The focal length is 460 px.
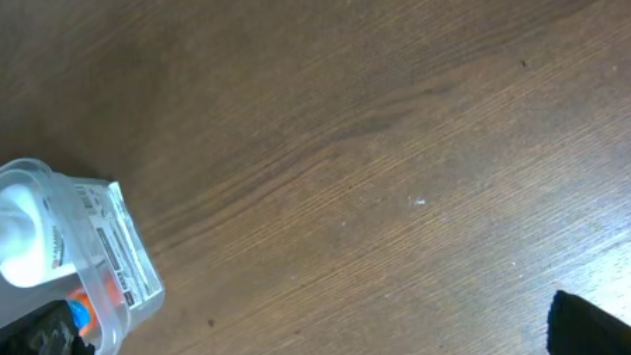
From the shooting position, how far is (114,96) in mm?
360

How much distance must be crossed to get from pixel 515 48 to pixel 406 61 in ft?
0.251

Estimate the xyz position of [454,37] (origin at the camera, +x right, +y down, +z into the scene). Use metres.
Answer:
(0.102, -0.103, 0.334)

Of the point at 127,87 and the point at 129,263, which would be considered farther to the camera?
the point at 127,87

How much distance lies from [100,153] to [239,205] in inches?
4.87

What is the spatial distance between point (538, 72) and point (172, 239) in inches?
11.81

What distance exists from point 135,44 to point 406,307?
0.294 metres

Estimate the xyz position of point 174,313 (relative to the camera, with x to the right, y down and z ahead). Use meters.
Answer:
(-0.110, 0.107, 0.356)

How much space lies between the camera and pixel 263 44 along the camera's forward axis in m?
0.348

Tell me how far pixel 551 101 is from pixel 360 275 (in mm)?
185

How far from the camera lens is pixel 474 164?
1.094 ft

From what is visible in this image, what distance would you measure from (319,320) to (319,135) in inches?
5.46

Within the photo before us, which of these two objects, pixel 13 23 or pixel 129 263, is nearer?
pixel 129 263

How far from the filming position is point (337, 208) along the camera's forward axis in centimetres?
34.3

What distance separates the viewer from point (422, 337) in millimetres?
338

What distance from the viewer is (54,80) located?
36.6 centimetres

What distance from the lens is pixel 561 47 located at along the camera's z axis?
0.327 metres

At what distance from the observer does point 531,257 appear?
33.0 cm

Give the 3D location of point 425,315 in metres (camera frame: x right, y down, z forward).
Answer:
(0.079, 0.099, 0.338)

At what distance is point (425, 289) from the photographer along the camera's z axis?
1.107 ft

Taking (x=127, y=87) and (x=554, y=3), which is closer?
(x=554, y=3)
